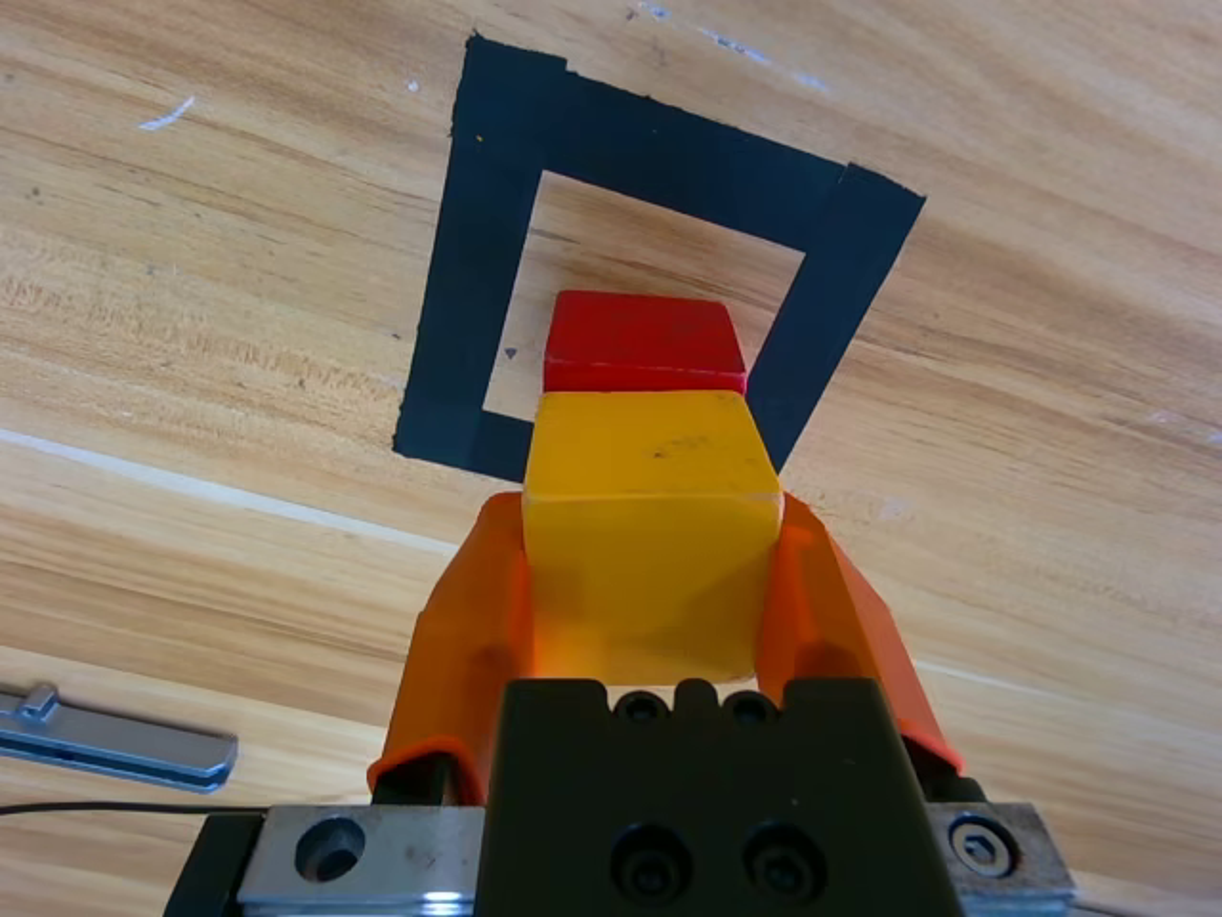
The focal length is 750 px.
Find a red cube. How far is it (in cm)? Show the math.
Position in the image: (642, 346)
Edge pixels: (549, 341), (738, 345)
Apparent size = √((738 − 549)² + (345 − 341)²) = 189 px
Real size ≈ 3.9 cm
Depth = focal length × real size / apparent size = 750 × 3.9 / 189 = 15.5 cm
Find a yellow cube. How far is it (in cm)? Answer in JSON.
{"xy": [650, 499], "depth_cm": 11.6}
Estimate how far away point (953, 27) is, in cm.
14.6
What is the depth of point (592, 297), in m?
0.172
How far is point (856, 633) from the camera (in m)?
0.102
